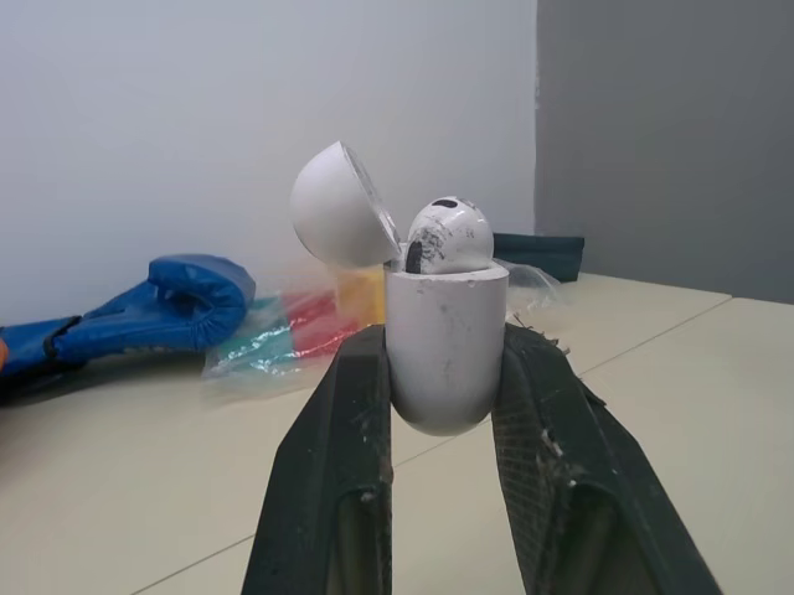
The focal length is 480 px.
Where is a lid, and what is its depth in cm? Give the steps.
Pixel: (343, 223)
Edges: (310, 162), (365, 266)
Apparent span = sqrt((365 - 310)**2 + (266 - 162)**2) = 118 px
True span ~ 2.0 cm
Distance = focal length * true span / apparent span = 480 * 2.0 / 118 = 8.1 cm
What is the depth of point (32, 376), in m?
0.481
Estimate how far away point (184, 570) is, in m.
0.218
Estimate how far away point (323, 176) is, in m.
0.076
